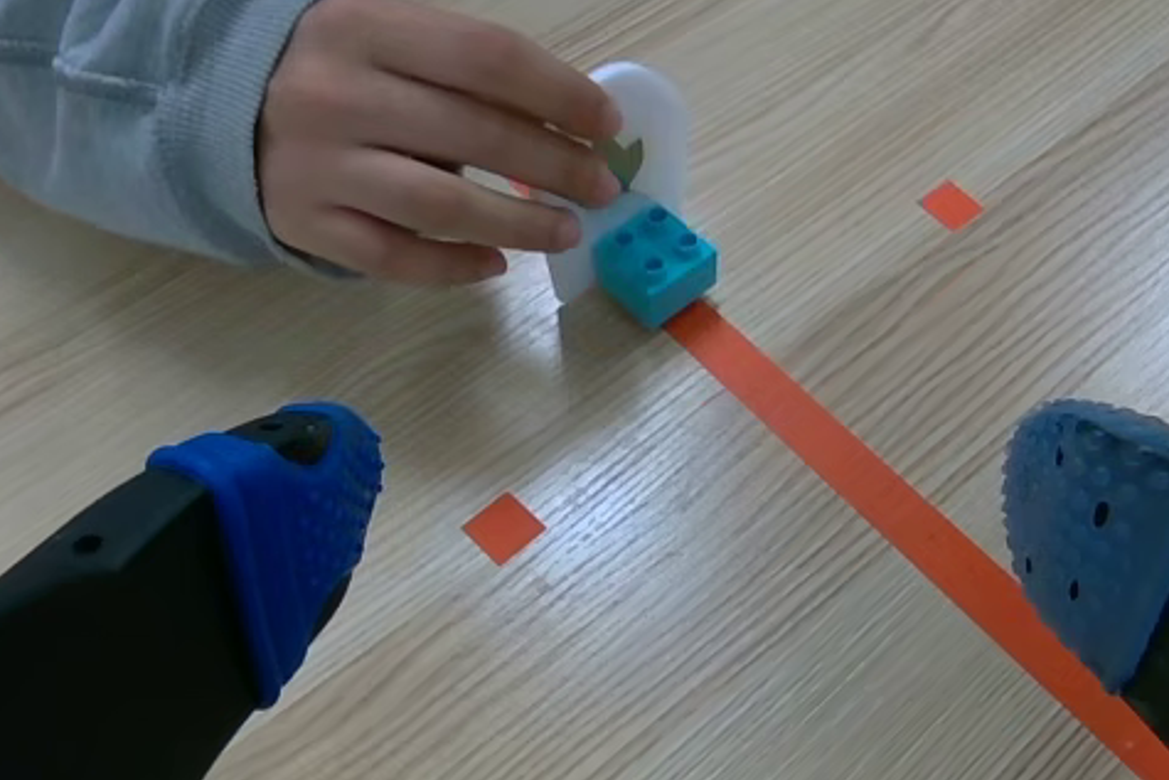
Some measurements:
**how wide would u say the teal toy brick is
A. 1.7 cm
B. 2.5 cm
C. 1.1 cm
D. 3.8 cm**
D.

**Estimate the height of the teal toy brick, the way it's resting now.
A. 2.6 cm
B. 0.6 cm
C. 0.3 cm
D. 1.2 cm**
A.

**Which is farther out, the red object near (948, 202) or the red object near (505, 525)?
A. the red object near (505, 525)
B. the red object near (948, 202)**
B.

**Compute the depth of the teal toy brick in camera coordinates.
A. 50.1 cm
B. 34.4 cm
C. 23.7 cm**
B.

